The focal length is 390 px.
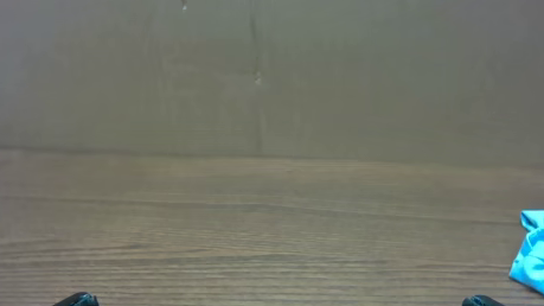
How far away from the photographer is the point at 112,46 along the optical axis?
61.5cm

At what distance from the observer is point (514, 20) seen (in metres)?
0.512

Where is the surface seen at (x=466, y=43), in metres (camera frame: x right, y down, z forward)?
(0.269, -0.151, 0.533)

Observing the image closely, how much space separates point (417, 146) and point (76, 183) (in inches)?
20.81

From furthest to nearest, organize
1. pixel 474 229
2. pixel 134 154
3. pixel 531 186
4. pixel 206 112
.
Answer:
pixel 134 154
pixel 206 112
pixel 531 186
pixel 474 229

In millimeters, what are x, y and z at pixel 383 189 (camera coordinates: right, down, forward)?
(157, 51, 537)

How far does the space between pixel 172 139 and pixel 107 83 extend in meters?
0.137

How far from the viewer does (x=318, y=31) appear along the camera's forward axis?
0.559 metres

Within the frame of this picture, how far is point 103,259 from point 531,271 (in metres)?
0.430

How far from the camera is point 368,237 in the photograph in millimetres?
430

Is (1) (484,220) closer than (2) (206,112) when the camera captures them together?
Yes

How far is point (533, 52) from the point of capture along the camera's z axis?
1.717 feet

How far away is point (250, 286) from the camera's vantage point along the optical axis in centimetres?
36.4

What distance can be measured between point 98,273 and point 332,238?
0.822 ft

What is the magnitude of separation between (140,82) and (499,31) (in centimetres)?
53.4

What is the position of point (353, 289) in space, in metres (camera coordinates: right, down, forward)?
(0.077, 0.129, 0.354)

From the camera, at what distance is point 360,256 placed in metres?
0.399

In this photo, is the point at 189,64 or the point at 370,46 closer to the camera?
the point at 370,46

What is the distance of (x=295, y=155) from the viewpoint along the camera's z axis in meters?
0.638

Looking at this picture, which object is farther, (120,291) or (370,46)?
(370,46)

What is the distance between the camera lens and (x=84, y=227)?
0.472 metres

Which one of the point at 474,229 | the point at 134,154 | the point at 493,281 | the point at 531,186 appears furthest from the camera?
the point at 134,154

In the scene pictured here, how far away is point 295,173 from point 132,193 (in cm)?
24.0
